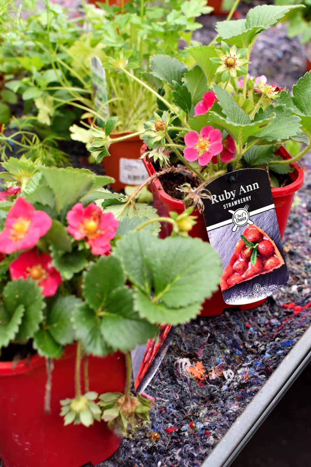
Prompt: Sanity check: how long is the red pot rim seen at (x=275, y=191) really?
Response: approximately 12.8 cm

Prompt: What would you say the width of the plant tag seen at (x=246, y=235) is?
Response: approximately 6.0 cm

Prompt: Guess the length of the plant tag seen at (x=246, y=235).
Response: approximately 11.2 cm

